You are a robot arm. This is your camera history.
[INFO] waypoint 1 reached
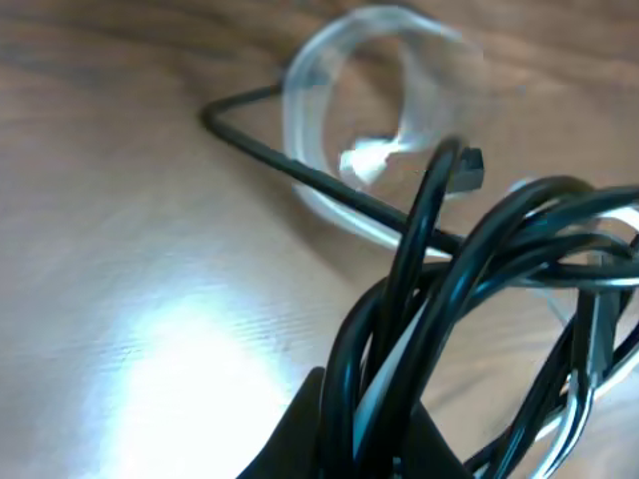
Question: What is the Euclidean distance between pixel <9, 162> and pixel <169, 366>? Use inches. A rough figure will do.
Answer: 4 inches.

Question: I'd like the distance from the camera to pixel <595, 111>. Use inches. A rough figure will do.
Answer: 11 inches.

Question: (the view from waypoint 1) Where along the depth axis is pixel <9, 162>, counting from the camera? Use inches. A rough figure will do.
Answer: 7 inches.

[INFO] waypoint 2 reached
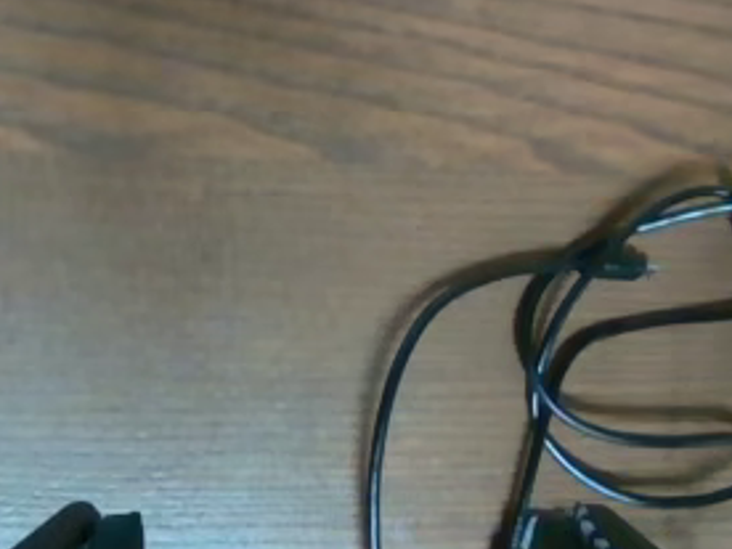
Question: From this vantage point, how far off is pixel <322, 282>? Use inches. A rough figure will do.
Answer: 12 inches.

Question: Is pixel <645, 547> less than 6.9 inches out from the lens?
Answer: Yes.

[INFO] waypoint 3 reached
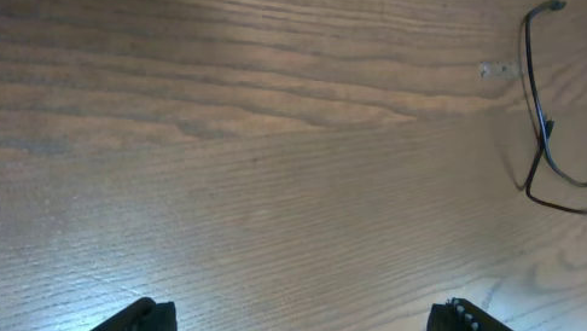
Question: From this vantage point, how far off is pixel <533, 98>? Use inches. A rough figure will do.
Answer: 18 inches.

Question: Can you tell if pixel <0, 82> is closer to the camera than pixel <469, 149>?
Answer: Yes.

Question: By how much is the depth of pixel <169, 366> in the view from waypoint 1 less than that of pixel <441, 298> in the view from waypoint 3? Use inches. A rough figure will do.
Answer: 6 inches.

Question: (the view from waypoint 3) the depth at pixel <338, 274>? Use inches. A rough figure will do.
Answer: 12 inches.

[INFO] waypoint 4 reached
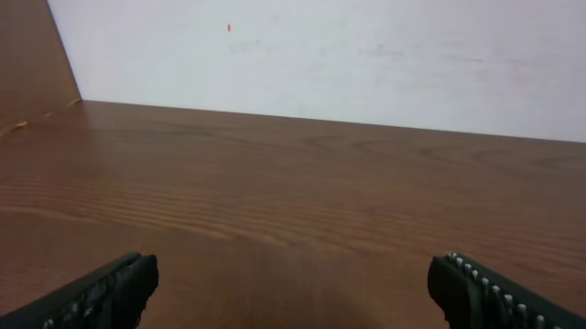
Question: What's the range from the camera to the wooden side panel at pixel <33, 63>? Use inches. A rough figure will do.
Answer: 22 inches.

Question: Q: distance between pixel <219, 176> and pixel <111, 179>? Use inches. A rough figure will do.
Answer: 6 inches.

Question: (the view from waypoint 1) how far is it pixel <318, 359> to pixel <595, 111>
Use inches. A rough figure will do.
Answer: 10 inches.

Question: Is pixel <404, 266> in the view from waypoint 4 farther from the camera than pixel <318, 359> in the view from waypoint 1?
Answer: Yes.

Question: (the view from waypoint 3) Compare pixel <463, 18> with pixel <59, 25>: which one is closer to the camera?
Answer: Pixel <59, 25>.

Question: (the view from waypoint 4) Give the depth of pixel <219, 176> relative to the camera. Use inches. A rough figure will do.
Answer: 17 inches.

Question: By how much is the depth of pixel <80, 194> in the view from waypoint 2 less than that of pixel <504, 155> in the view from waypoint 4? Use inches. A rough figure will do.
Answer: 10 inches.

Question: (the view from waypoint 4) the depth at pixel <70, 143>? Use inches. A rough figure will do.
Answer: 19 inches.

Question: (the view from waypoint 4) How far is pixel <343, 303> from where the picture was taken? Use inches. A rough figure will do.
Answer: 10 inches.

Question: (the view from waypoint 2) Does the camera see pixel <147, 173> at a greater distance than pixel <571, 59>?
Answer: No.

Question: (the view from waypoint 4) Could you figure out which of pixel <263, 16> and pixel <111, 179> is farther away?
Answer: Pixel <263, 16>.

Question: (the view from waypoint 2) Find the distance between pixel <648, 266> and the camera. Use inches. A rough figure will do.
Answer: 13 inches.

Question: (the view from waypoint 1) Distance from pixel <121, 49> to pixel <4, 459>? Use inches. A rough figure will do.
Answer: 7 inches.

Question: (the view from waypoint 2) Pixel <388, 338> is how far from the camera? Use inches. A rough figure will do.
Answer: 12 inches.

